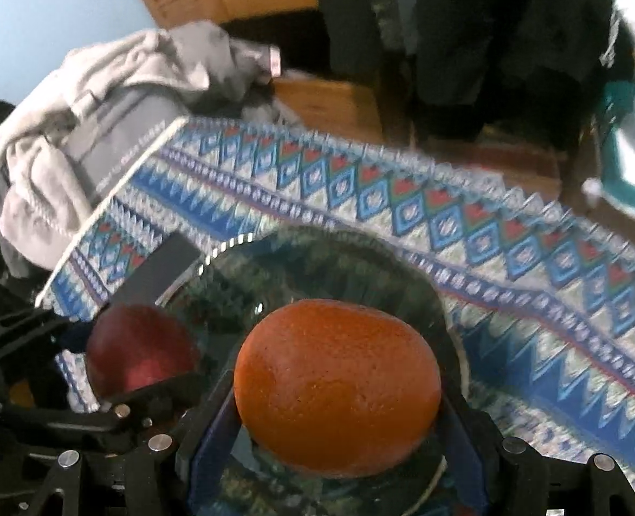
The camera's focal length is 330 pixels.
**Question:** Along the viewing direction, how far away is pixel [304, 27] in inches? A rough figure will do.
**Answer:** 29

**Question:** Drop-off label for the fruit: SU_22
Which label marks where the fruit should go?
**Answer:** SU_22

**Question:** distance camera pixel [577, 337]
In inches, please. A rough figure will do.
**Answer:** 7

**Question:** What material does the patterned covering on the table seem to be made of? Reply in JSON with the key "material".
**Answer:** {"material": "fabric"}

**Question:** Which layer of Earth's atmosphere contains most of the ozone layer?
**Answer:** The stratosphere

**Question:** Work out how far the rough orange located at [336, 392] is from the camera's viewpoint. In inches, please. A rough figure will do.
**Answer:** 3

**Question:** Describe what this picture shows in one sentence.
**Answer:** A black gripper is around an orange fruit above a dark, see-through dish on a blue and white patterned cloth, with a dark red round object to the left and clothes in the background.

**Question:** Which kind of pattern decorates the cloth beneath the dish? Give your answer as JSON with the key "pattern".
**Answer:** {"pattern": "geometric bands with diamonds and zigzags"}

